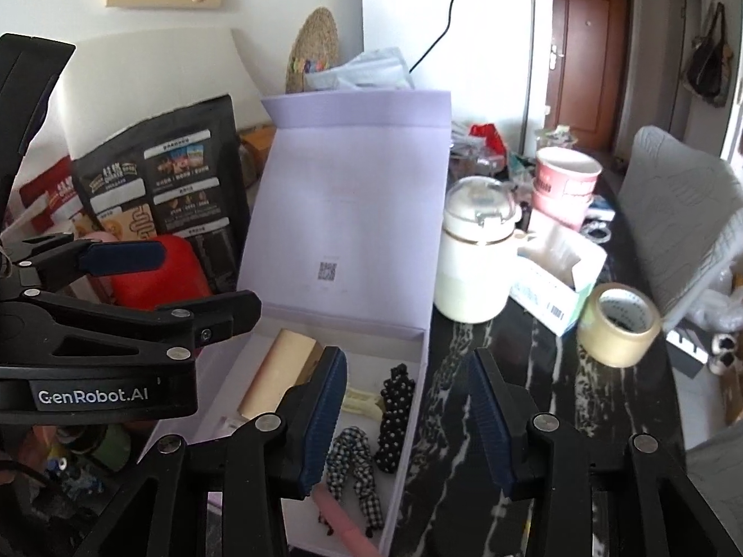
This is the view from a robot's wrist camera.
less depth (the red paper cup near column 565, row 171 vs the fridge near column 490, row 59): red paper cup
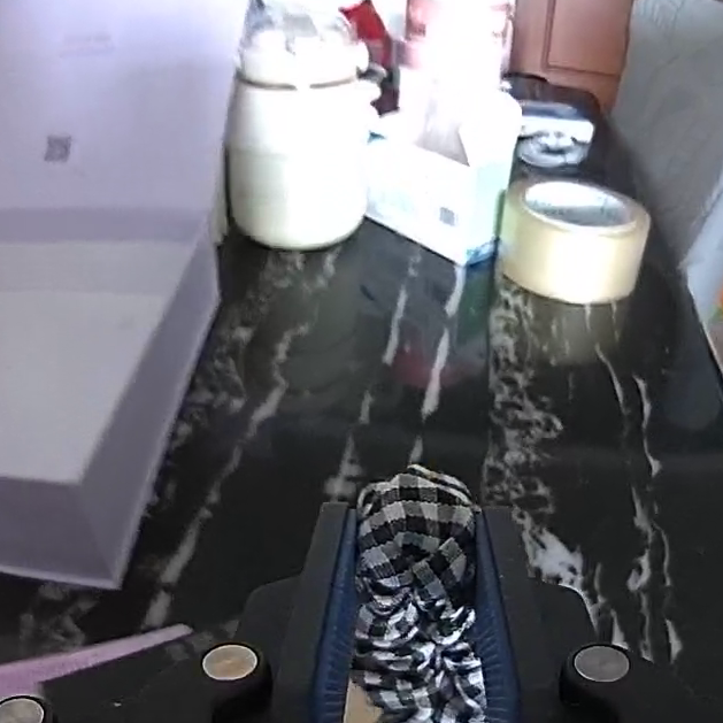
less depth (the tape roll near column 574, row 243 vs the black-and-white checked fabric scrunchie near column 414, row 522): black-and-white checked fabric scrunchie
